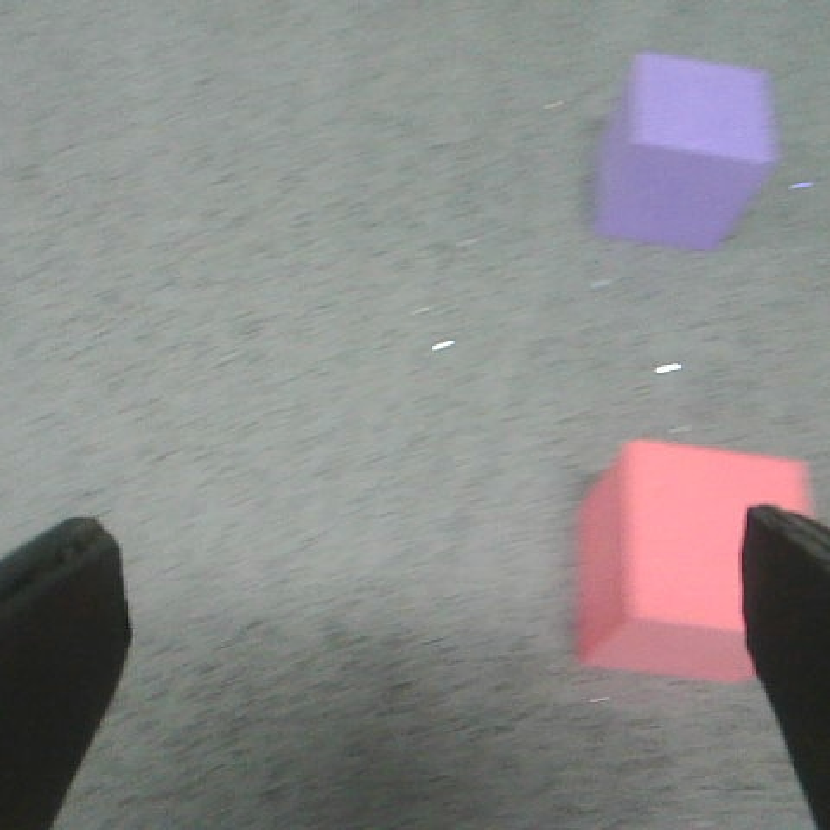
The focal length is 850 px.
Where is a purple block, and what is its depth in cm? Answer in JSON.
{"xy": [685, 149], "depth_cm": 36.5}
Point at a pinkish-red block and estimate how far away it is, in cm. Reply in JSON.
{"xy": [673, 554], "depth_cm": 26.6}
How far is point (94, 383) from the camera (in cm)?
34.1
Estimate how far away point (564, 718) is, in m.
0.29
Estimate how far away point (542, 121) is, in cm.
45.2
